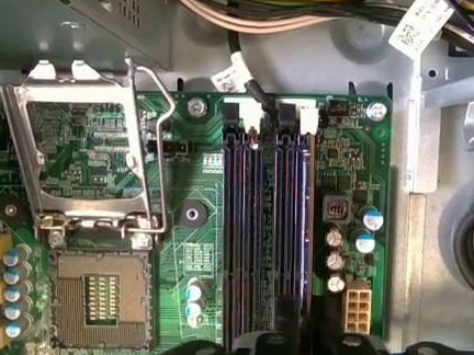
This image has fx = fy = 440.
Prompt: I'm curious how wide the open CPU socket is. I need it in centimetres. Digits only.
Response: 4.1

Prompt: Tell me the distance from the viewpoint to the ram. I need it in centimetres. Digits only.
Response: 15.8

